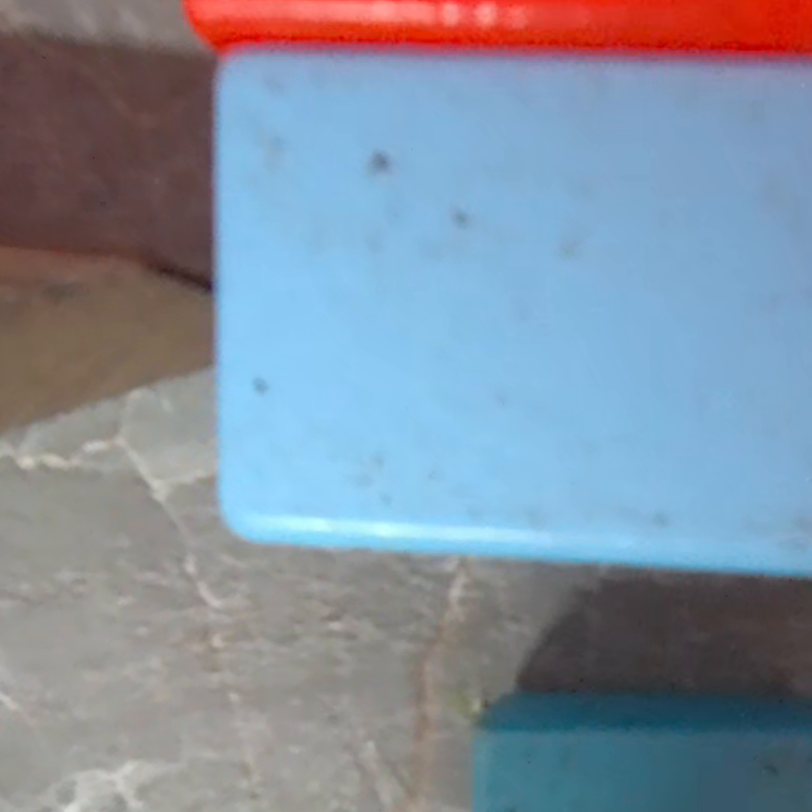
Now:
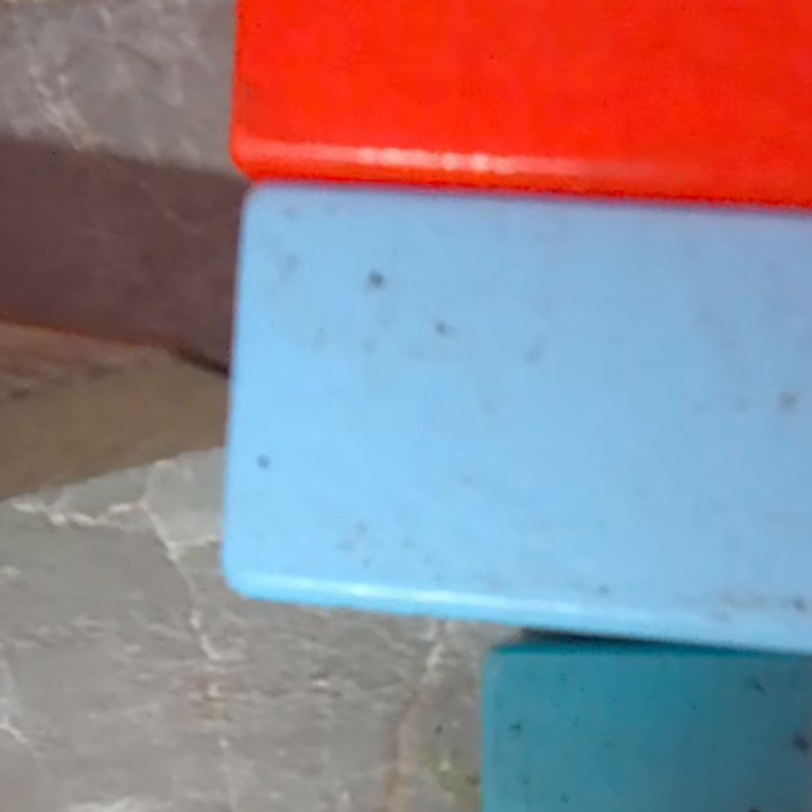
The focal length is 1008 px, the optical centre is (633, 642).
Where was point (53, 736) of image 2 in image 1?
[47, 701]
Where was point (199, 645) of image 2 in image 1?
[197, 592]
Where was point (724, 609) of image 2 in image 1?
[801, 526]
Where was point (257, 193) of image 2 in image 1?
[228, 63]
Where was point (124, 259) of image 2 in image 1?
[71, 160]
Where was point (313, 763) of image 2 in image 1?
[332, 712]
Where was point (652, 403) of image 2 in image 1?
[709, 291]
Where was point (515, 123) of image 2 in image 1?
out of view
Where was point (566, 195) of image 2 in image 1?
[594, 44]
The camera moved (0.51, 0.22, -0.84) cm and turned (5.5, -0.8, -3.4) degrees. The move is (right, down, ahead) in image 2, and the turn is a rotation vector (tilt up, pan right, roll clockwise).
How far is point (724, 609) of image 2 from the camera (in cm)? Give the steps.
In image 1: (801, 526)
Lens distortion: small
With the camera's turn undone = (801, 526) rotated by (-5.5, 0.8, 3.4) degrees = (818, 634)
Parallax in x = 818 - 724 = 94 px
Pixels from centre = 818 - 633 = 185 px
Depth = (focal length * move right - pixels from centre * move ahead) / parallax = (1008 * 0.51 - 185 * (-0.84)) / 94 = (514.08 - (-155.4)) / 94 = 669.48 / 94 = 7.1 cm
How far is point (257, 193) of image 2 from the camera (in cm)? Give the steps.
In image 1: (228, 63)
Lens distortion: small, but non-square pixels can throw off triangulation
Depth ~ 7.3 cm
